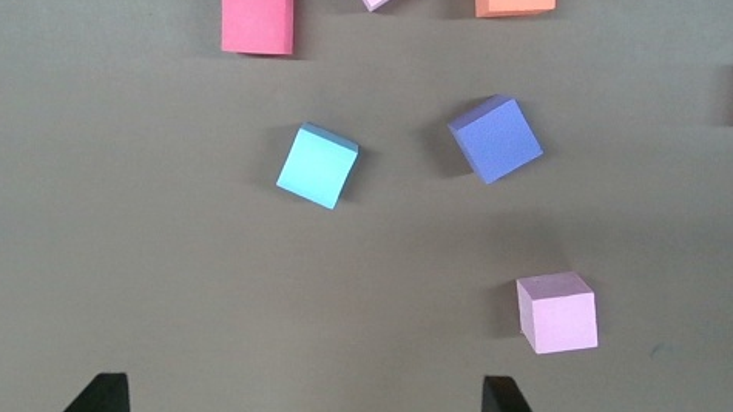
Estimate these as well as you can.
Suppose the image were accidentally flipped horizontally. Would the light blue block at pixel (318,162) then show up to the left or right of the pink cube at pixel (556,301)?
right
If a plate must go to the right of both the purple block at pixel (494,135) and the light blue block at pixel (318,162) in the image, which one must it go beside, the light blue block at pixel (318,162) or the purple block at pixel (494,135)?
the purple block
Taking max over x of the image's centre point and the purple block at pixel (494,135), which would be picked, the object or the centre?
the object
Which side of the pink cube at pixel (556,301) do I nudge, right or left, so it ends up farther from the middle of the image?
left
